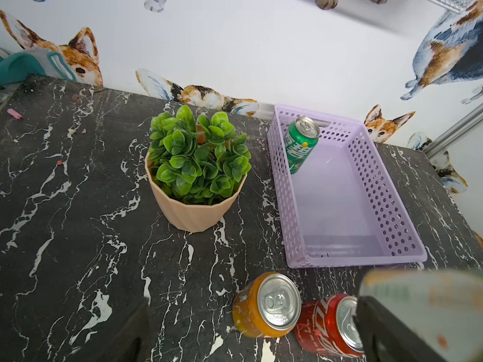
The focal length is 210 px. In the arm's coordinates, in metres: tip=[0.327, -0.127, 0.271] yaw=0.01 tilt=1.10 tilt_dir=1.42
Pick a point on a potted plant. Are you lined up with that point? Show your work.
Potted plant: pixel (198, 166)
Going straight down, the gripper lands at: (199, 333)
Error right in the image ≈ -0.039 m
Error up in the image ≈ 0.158 m
Image right, in the arm's axes = (cos(yaw), sin(yaw)) = (cos(0.01), sin(0.01)) = (1.000, 0.010)
Image up, in the arm's axes = (-sin(yaw), cos(yaw)) = (-0.010, 1.000)
Move = error right × image right + error up × image up = -0.039 × (1.000, 0.010) + 0.158 × (-0.010, 1.000) = (-0.041, 0.158) m
New position = tip + move = (0.327, -0.127) + (-0.041, 0.158) = (0.286, 0.031) m
Length of the move = √((-0.041)² + 0.158²) = 0.163 m
Lined up (within 0.02 m)? 0.163 ≥ 0.02, so no
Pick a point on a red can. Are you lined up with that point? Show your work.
Red can: pixel (326, 330)
Going straight down, the gripper lands at: (199, 333)
Error right in the image ≈ 0.141 m
Error up in the image ≈ 0.002 m
Image right, in the arm's axes = (cos(yaw), sin(yaw)) = (cos(0.01), sin(0.01)) = (1.000, 0.010)
Image up, in the arm's axes = (-sin(yaw), cos(yaw)) = (-0.010, 1.000)
Move = error right × image right + error up × image up = 0.141 × (1.000, 0.010) + 0.002 × (-0.010, 1.000) = (0.141, 0.003) m
New position = tip + move = (0.327, -0.127) + (0.141, 0.003) = (0.468, -0.124) m
Length of the move = √(0.141² + 0.003²) = 0.141 m
Lined up (within 0.02 m)? 0.141 ≥ 0.02, so no
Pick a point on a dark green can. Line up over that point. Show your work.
Dark green can: pixel (300, 136)
Going straight down, the gripper lands at: (199, 333)
Error right in the image ≈ 0.136 m
Error up in the image ≈ 0.300 m
Image right, in the arm's axes = (cos(yaw), sin(yaw)) = (cos(0.01), sin(0.01)) = (1.000, 0.010)
Image up, in the arm's axes = (-sin(yaw), cos(yaw)) = (-0.010, 1.000)
Move = error right × image right + error up × image up = 0.136 × (1.000, 0.010) + 0.300 × (-0.010, 1.000) = (0.133, 0.301) m
New position = tip + move = (0.327, -0.127) + (0.133, 0.301) = (0.460, 0.174) m
Length of the move = √(0.133² + 0.301²) = 0.329 m
Already lined up (within 0.02 m)? 0.329 ≥ 0.02, so no
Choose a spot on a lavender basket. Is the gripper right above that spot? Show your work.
Lavender basket: pixel (345, 219)
Going straight down, the gripper lands at: (199, 333)
Error right in the image ≈ 0.290 m
Error up in the image ≈ 0.205 m
Image right, in the arm's axes = (cos(yaw), sin(yaw)) = (cos(0.01), sin(0.01)) = (1.000, 0.010)
Image up, in the arm's axes = (-sin(yaw), cos(yaw)) = (-0.010, 1.000)
Move = error right × image right + error up × image up = 0.290 × (1.000, 0.010) + 0.205 × (-0.010, 1.000) = (0.288, 0.208) m
New position = tip + move = (0.327, -0.127) + (0.288, 0.208) = (0.615, 0.081) m
Length of the move = √(0.288² + 0.208²) = 0.355 m
Lined up (within 0.02 m)? 0.355 ≥ 0.02, so no
